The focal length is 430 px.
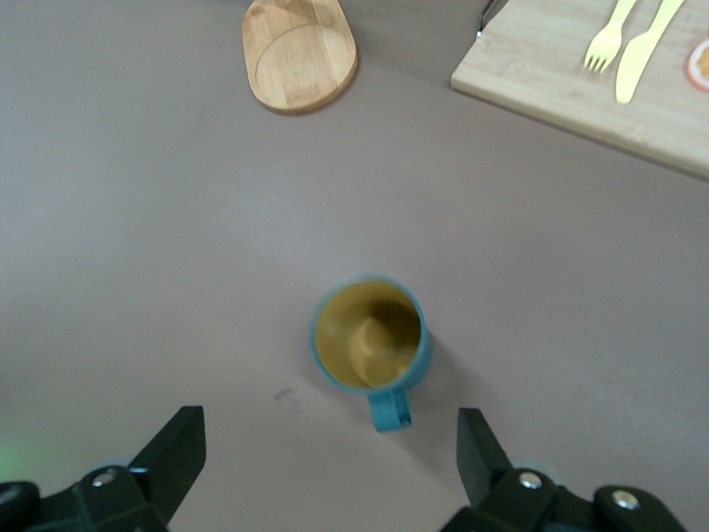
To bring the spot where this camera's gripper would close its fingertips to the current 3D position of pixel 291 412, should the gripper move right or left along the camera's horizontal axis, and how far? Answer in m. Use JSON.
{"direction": "left", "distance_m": 0.050}

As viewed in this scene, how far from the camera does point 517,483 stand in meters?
0.104

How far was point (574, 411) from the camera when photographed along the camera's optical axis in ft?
1.101

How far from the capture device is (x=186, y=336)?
44.3 cm

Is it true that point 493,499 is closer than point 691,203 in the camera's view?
Yes

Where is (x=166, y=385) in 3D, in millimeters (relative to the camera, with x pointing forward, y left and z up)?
(431, 193, -115)

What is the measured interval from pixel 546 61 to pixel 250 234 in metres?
0.350

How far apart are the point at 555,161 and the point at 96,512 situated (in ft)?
1.403

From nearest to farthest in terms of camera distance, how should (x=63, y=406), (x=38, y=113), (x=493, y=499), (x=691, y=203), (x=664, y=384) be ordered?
1. (x=493, y=499)
2. (x=664, y=384)
3. (x=691, y=203)
4. (x=63, y=406)
5. (x=38, y=113)

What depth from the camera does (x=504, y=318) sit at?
0.372m

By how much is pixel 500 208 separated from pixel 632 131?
13.1 cm

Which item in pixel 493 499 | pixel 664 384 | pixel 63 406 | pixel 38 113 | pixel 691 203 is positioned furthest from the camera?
pixel 38 113

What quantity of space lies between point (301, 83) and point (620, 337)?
421 millimetres

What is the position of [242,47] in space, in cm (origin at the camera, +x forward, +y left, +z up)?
(56.4, 15.3, 29.6)

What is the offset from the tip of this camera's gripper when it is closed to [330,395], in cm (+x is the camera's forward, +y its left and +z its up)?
(22.3, 1.4, -5.0)

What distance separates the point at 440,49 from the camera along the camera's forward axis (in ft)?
1.583

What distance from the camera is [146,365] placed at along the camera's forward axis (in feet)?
1.457

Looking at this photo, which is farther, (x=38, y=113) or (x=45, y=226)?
(x=38, y=113)

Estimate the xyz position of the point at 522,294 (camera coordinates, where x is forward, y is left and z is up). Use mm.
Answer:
(375, -144, -21)

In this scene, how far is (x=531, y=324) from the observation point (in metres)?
0.365

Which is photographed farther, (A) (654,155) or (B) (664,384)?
(A) (654,155)

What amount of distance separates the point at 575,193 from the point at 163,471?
0.394 meters

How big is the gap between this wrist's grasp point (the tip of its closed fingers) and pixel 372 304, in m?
0.200

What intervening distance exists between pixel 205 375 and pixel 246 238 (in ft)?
0.481

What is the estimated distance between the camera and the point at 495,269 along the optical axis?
0.387 m

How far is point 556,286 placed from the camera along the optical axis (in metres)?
0.370

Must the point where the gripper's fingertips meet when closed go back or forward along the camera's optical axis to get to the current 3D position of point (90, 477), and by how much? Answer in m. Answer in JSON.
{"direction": "back", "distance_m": 0.058}
